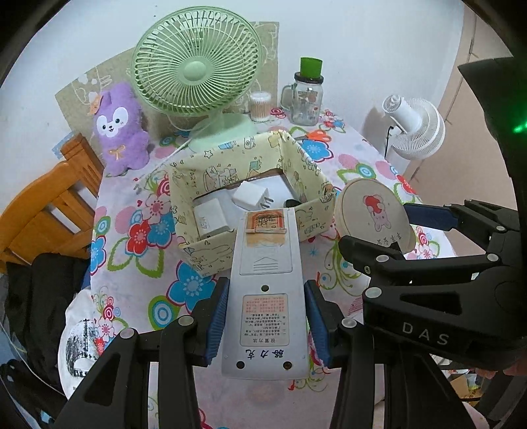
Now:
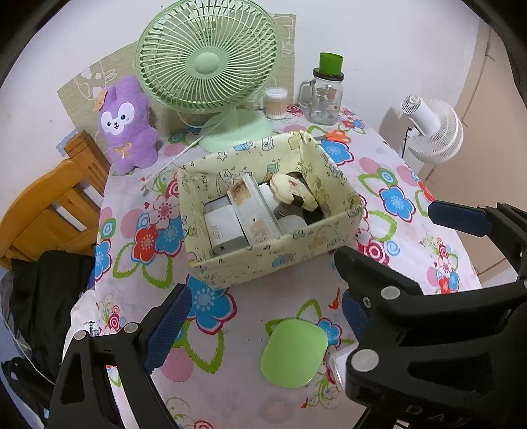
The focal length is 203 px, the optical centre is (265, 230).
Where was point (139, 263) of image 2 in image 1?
[133, 255]
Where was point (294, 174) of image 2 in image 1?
[275, 170]
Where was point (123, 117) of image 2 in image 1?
[117, 121]
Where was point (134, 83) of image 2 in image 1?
[127, 89]
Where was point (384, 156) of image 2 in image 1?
[363, 153]
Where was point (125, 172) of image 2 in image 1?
[118, 173]
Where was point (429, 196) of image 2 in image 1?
[408, 188]
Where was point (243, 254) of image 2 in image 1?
[227, 236]
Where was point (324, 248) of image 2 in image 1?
[303, 235]
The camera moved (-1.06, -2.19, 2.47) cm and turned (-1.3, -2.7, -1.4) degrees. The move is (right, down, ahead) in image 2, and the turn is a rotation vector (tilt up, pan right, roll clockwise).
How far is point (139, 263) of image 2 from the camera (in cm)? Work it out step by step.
In image 1: (133, 255)
Lens distortion: too large to triangulate
Depth ≈ 28.5 cm
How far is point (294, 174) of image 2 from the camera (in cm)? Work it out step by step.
In image 1: (275, 170)
Lens distortion: small
With the camera's turn undone = (275, 170) rotated by (1.3, 2.7, 1.4) degrees = (286, 165)
Shift in y = 165 - 174 = -9 px, too small to triangulate
Depth ≈ 33.8 cm
